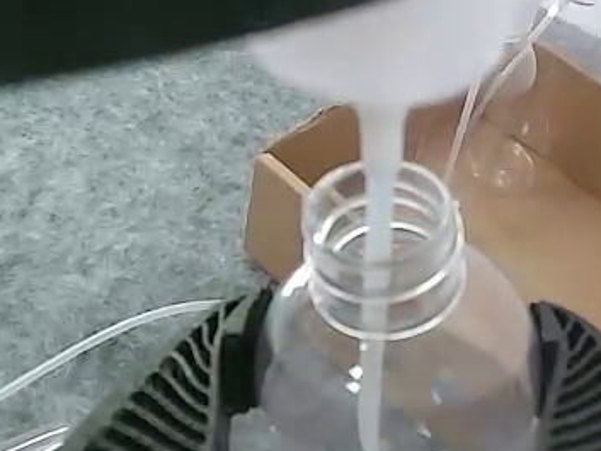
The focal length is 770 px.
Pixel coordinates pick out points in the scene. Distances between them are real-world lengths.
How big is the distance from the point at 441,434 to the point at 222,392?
33mm

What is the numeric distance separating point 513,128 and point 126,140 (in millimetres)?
183

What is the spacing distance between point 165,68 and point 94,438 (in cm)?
29.1

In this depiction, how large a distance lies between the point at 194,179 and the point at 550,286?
0.513ft

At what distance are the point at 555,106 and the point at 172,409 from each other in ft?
0.951

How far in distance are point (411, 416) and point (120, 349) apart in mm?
174

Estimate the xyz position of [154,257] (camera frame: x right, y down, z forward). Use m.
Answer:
(-0.054, 0.012, 0.298)

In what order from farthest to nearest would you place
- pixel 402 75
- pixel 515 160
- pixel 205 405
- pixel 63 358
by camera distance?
pixel 515 160 > pixel 63 358 > pixel 205 405 > pixel 402 75

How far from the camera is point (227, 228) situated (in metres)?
0.312

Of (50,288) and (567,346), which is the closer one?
(567,346)

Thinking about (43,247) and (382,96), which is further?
(43,247)

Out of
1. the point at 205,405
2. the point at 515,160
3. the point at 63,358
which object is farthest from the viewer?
the point at 515,160

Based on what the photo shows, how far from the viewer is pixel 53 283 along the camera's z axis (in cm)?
28.5

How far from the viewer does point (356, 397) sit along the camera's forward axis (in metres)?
0.117

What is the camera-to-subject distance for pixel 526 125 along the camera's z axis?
365 millimetres

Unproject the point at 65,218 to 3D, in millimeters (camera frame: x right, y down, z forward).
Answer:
(-88, -3, 304)

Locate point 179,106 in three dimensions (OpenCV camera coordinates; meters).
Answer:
(-0.055, -0.054, 0.355)

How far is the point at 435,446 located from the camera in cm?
11.7

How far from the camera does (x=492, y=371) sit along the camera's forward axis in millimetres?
113

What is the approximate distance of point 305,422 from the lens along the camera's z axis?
0.121m

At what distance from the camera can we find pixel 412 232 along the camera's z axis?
0.106 metres

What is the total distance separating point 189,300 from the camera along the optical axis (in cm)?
28.8

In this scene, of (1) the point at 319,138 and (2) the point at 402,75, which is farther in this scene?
(1) the point at 319,138
